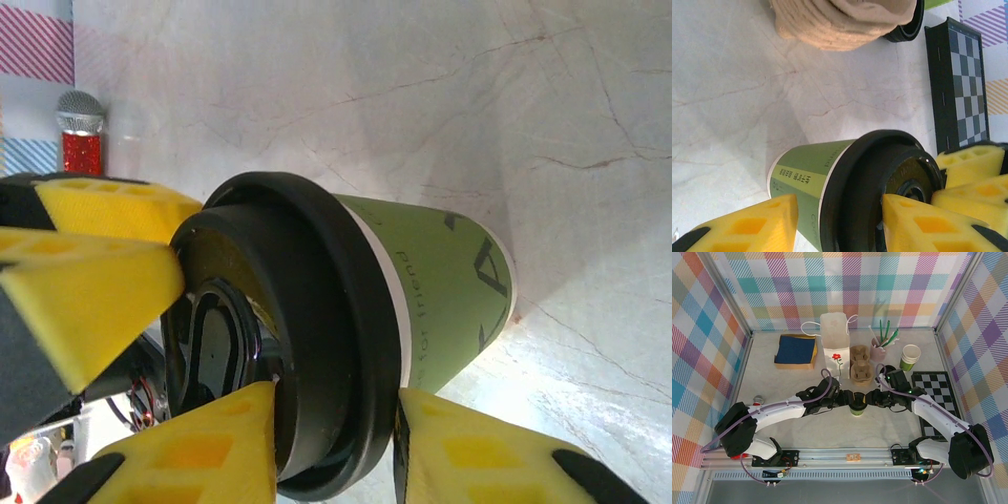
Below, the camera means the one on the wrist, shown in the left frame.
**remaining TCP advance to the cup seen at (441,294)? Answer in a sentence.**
Along the gripper's pointing direction, the cup seen at (441,294) lies ahead of the fingertips by 0.032 m.

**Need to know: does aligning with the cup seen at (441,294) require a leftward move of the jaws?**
no

